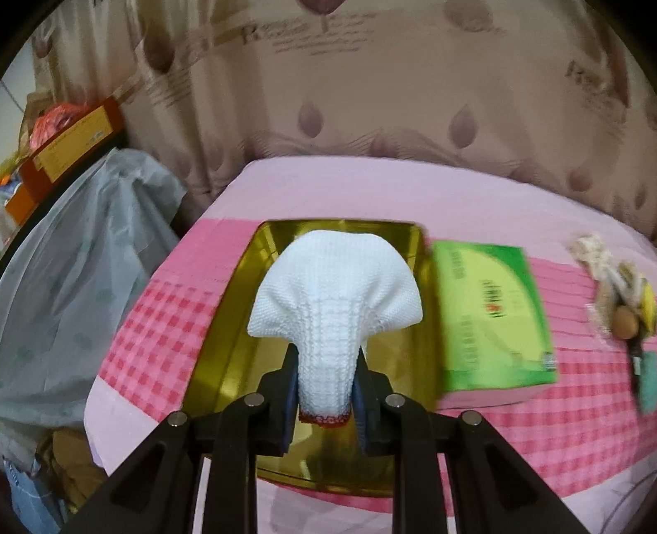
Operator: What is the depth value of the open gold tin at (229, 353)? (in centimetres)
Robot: 20.6 centimetres
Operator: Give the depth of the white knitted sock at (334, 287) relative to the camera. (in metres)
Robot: 0.110 metres
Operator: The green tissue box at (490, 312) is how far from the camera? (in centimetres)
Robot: 14.9 centimetres
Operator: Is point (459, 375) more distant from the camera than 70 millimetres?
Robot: yes
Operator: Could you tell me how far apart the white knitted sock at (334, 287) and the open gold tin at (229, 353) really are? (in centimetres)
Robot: 15.0 centimetres
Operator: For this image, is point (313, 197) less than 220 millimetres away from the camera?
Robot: no
